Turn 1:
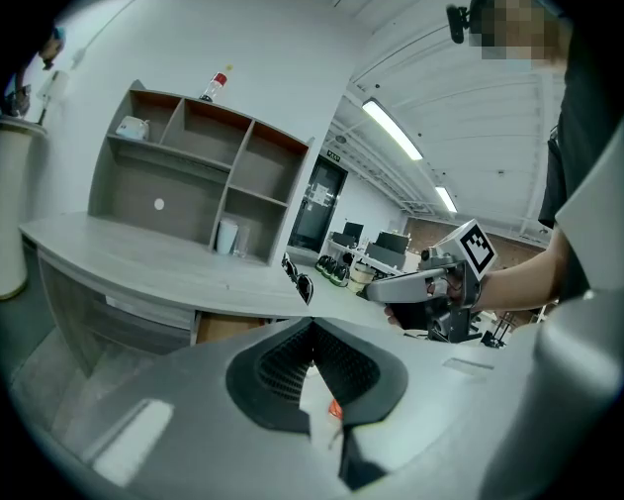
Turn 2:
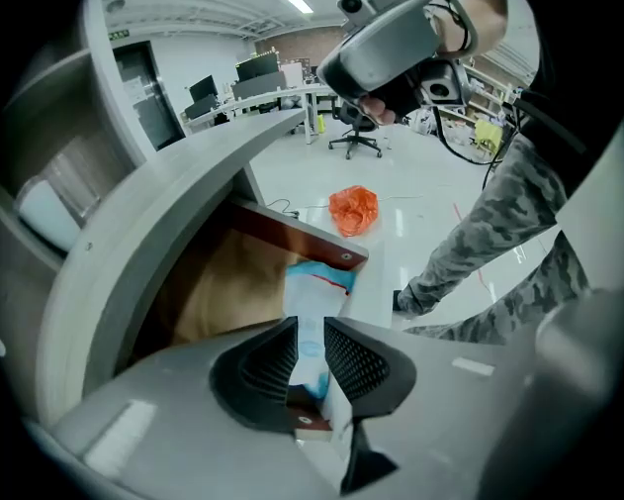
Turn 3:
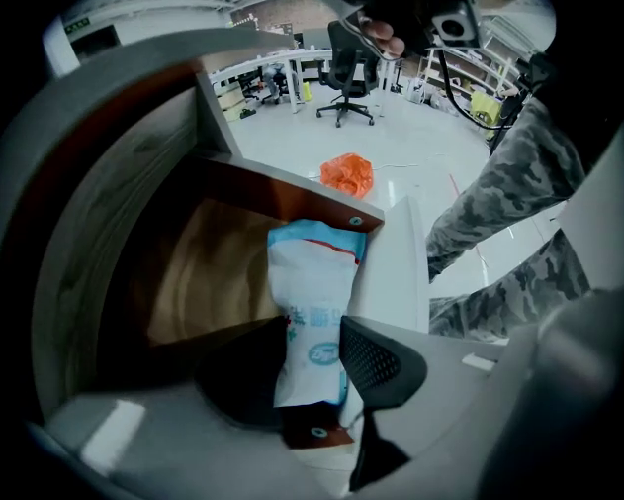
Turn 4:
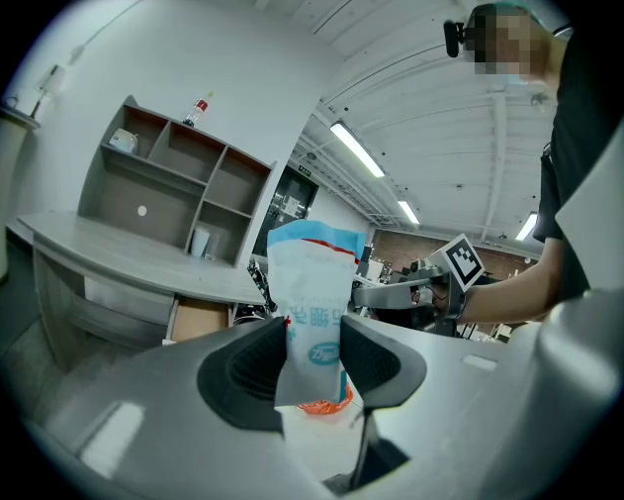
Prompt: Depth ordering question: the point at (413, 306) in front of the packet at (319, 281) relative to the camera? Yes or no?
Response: No.

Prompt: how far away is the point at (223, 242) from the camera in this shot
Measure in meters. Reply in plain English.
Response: About 0.76 m.

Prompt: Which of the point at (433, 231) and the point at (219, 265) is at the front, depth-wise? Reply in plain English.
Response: The point at (219, 265) is in front.

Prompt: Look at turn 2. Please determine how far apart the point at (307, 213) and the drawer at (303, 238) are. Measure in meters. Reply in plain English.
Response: Roughly 0.94 m in a straight line.

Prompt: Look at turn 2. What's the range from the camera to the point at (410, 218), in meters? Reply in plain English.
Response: I'd estimate 0.96 m.

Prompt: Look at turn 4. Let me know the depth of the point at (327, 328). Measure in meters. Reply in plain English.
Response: Its depth is about 0.10 m.

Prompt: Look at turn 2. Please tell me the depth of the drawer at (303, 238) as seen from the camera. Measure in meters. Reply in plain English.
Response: 0.17 m from the camera.

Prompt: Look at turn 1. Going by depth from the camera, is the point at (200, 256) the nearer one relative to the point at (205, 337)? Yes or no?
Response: No.

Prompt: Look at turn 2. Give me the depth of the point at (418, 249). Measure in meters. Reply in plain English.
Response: Its depth is about 0.83 m.

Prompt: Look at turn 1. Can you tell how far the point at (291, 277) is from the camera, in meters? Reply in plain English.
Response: That's 1.63 m.

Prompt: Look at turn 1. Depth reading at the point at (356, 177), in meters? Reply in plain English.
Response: Estimated at 3.81 m.

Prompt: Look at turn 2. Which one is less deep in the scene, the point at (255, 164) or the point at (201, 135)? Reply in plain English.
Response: The point at (201, 135) is nearer the lens.

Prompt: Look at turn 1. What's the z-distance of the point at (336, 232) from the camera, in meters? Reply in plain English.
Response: The depth is 3.69 m.

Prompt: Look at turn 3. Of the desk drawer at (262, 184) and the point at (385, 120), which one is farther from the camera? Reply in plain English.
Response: The point at (385, 120) lies farther out.

